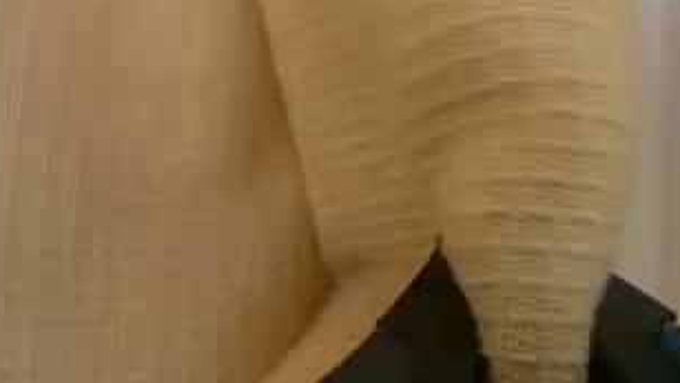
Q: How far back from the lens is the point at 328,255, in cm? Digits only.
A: 12.6
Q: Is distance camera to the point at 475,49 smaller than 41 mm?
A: no
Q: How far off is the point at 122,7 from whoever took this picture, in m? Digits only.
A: 0.119
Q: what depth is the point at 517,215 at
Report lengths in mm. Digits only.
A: 84
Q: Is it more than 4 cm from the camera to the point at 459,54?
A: yes
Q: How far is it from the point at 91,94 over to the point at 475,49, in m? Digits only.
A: 0.061
